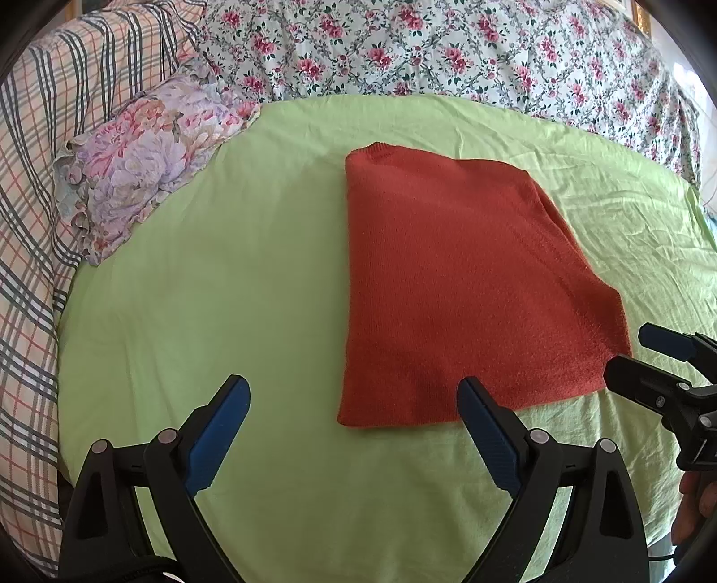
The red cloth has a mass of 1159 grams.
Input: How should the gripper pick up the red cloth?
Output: Pinch a small fold of the fabric near one edge and lift it slowly.
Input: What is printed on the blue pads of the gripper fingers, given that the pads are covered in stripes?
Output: The pads are plain, not striped.
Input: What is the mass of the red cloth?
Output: The red cloth has a mass of 1159 grams.
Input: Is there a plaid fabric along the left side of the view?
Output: Yes, there is.
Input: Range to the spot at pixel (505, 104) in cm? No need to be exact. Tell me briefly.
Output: Looks like 39 centimetres.
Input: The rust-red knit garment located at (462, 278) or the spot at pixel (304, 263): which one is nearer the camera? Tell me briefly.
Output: The rust-red knit garment located at (462, 278).
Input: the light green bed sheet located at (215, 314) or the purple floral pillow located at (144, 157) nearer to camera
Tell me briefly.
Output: The light green bed sheet is closer to the camera.
